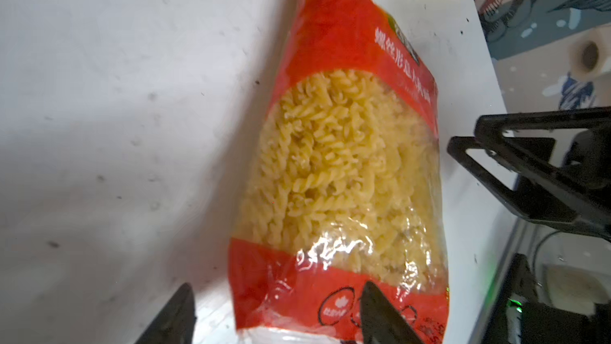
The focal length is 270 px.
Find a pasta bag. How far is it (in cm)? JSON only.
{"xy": [340, 220], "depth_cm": 11.9}
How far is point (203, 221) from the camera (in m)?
0.136
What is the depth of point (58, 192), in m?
0.105
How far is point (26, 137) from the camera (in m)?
0.101
